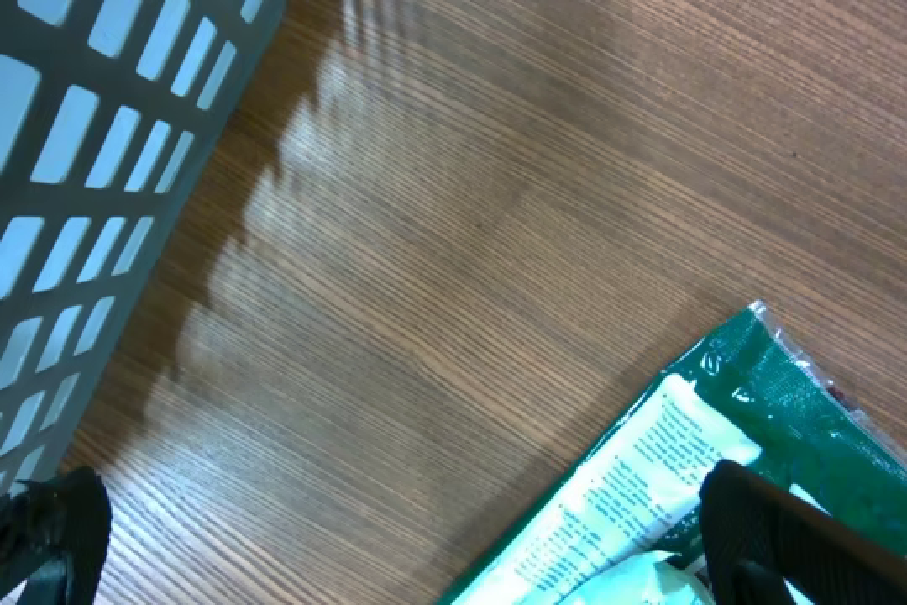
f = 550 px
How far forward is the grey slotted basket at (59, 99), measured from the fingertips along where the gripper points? 7.8 cm
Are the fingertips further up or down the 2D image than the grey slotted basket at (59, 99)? down
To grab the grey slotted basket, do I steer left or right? left
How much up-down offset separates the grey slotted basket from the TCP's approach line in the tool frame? up by 5.8 cm
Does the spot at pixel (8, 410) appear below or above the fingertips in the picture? above
